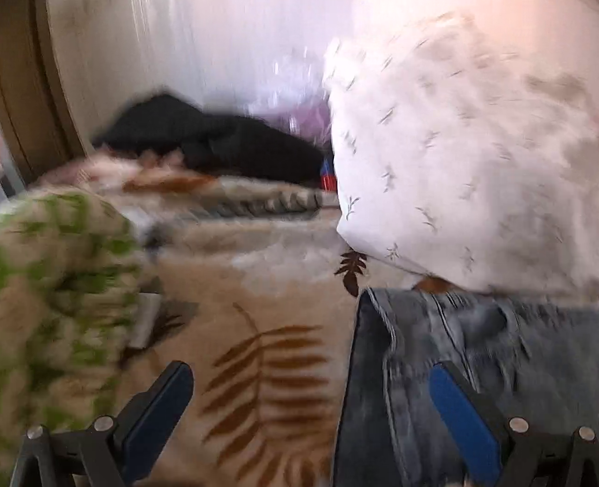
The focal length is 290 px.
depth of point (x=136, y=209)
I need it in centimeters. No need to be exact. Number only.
32

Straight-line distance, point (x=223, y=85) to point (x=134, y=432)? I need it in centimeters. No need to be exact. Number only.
69

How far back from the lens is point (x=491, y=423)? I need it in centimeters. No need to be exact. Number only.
5

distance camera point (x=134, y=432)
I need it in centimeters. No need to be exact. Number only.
6

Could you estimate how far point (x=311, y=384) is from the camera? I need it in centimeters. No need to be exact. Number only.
20

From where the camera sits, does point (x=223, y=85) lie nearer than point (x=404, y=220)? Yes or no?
No

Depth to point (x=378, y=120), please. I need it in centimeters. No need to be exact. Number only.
26

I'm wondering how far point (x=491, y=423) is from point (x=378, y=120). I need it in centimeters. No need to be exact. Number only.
27

